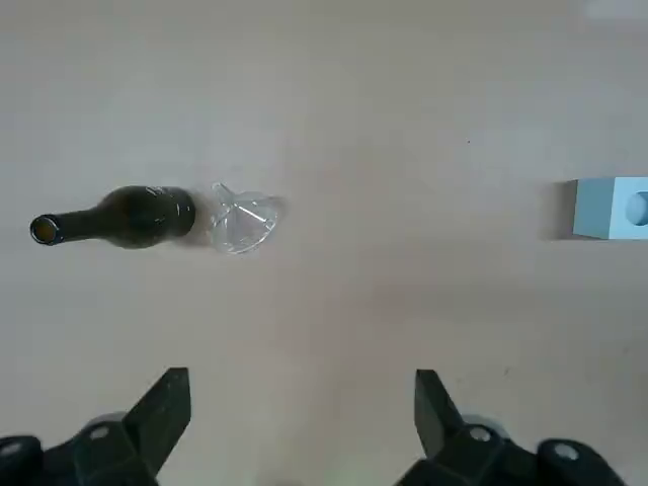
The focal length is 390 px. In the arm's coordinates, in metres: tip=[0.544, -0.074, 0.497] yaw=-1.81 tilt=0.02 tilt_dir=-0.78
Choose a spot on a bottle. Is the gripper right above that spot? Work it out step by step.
Bottle: pixel (138, 217)
Spot straight below the gripper: (322, 246)
Error right in the image: about -0.228 m
Error up in the image: about 0.053 m
Image right, in the arm's axes = (cos(yaw), sin(yaw)) = (cos(-1.81), sin(-1.81)) = (-0.237, -0.972)
Image up, in the arm's axes = (-sin(yaw), cos(yaw)) = (0.972, -0.237)
Move = error right * image right + error up * image up = -0.228 * (-0.237, -0.972) + 0.053 * (0.972, -0.237) = (0.106, 0.209) m
Target = tip + move = (0.544, -0.074) + (0.106, 0.209) = (0.650, 0.135) m
Length of the move = sqrt(0.106^2 + 0.209^2) = 0.234 m
Lined up (within 0.02 m)? 0.234 >= 0.02, so no
